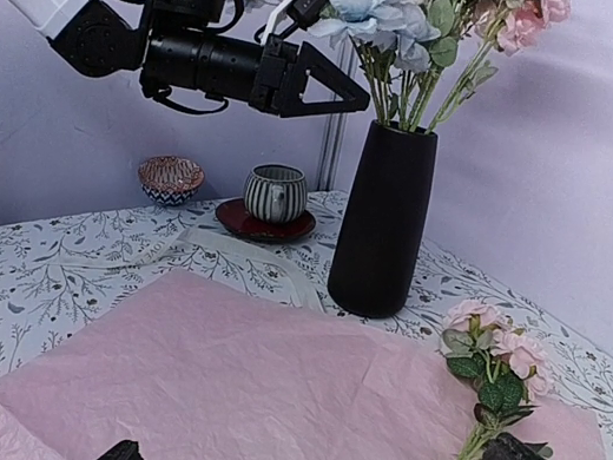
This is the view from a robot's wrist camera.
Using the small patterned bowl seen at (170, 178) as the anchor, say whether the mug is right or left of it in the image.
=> right
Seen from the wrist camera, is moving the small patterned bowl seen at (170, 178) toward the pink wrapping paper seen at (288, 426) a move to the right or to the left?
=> right
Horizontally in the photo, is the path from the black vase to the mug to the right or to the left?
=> left
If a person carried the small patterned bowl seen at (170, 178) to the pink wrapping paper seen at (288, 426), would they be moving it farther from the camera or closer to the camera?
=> closer
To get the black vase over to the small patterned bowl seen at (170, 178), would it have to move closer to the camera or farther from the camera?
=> farther
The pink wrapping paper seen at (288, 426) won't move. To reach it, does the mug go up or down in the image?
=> down
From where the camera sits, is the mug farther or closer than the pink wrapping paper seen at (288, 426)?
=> farther
